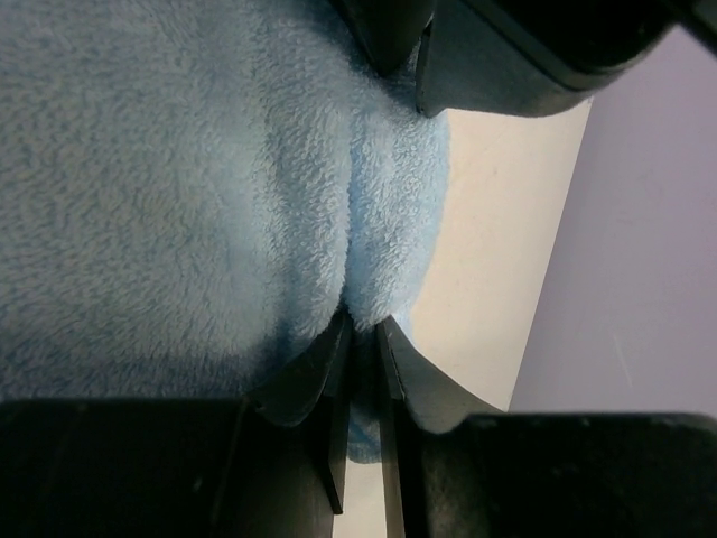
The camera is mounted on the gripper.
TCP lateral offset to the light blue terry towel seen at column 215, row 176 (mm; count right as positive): -33
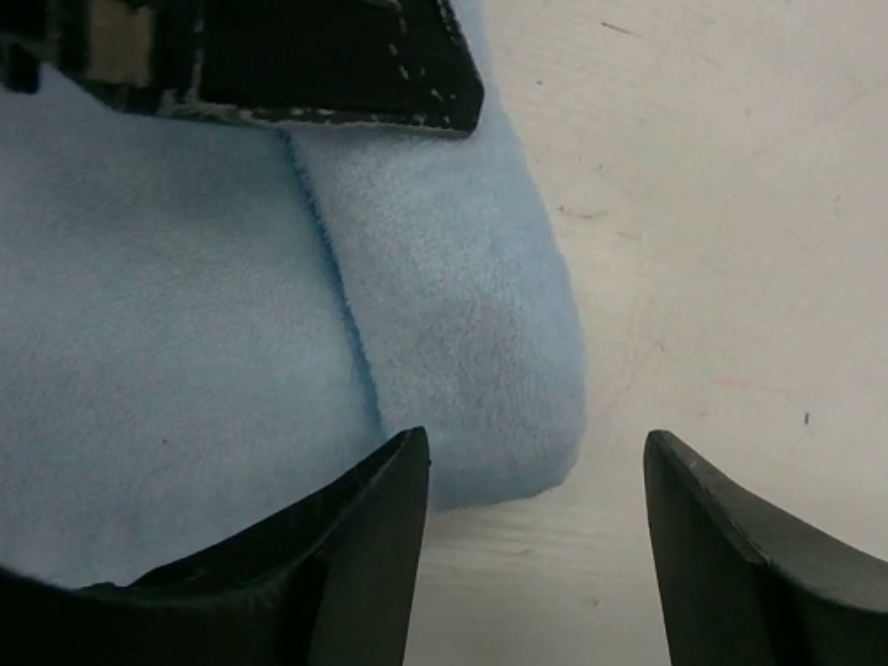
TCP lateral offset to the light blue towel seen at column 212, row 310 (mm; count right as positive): -77
